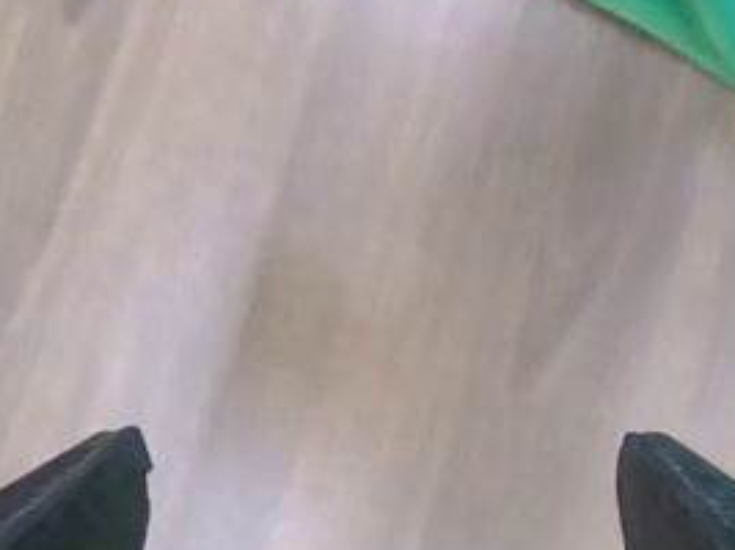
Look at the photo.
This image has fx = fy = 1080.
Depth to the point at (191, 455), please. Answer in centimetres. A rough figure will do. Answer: About 30 cm.
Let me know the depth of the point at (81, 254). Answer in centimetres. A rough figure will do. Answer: About 30 cm.
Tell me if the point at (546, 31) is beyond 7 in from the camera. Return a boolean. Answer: True
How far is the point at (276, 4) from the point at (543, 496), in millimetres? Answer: About 154 mm.
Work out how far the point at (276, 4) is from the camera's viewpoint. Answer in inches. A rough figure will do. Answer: About 12 in.
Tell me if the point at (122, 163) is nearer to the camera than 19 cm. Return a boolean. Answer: False
